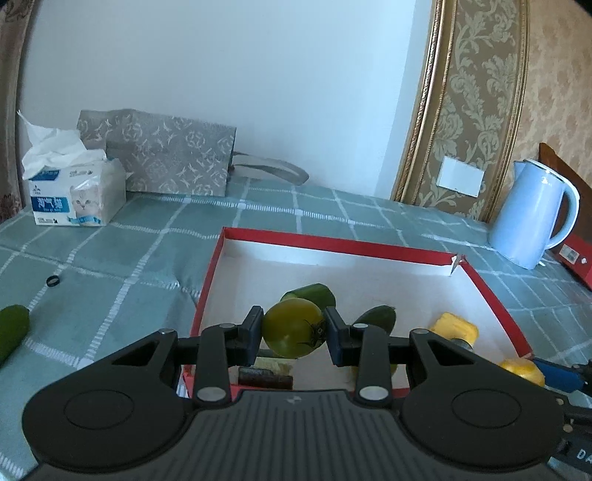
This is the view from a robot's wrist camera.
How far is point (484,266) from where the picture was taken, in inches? 16.5
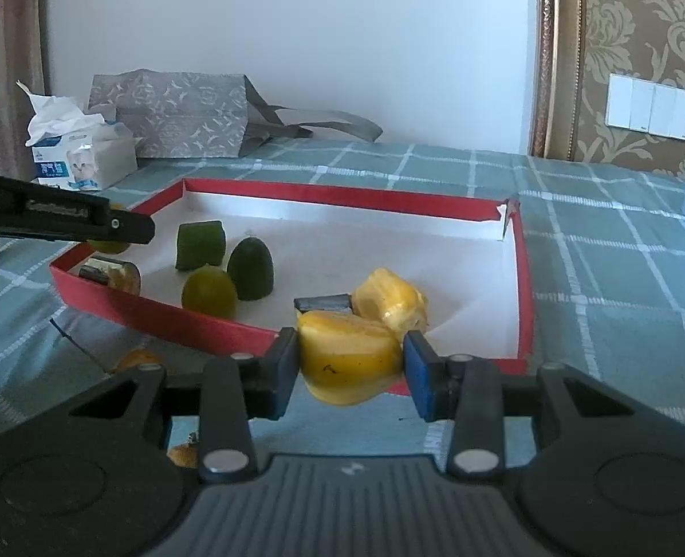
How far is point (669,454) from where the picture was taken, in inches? 1.9
